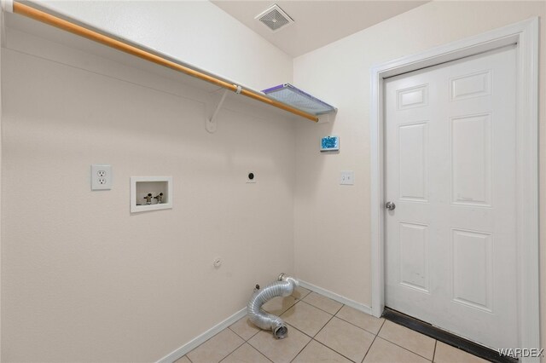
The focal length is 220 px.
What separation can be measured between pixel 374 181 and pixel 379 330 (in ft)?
3.70

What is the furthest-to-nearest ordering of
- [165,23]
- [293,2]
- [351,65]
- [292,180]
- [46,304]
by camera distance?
[292,180], [351,65], [293,2], [165,23], [46,304]

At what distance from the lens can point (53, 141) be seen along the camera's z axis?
40.3 inches

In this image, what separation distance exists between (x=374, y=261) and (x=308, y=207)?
0.76 metres

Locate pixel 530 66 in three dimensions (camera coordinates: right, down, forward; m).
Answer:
(1.46, -0.65, 1.27)

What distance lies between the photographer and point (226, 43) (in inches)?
65.7

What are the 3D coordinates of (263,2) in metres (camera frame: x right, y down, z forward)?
(-0.07, -1.26, 1.57)

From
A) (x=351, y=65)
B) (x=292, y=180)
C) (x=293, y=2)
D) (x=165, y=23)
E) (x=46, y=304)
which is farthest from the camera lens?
(x=292, y=180)

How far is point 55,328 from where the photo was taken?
1.03 m

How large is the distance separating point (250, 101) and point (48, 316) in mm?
1686

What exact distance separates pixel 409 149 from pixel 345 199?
644mm

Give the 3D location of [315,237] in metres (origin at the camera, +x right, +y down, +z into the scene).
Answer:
(0.42, 0.56, 2.24)

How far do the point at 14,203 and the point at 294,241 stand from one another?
206 cm

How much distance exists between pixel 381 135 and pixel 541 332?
1504mm

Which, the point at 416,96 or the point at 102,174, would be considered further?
the point at 416,96

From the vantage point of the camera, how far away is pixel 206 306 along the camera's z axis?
1.60m

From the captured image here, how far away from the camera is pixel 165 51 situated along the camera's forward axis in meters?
1.33

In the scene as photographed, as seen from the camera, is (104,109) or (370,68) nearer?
(104,109)

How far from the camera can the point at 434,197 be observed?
169 cm

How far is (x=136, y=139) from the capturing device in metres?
1.27

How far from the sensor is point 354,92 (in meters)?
1.94

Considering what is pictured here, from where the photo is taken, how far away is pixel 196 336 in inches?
60.6
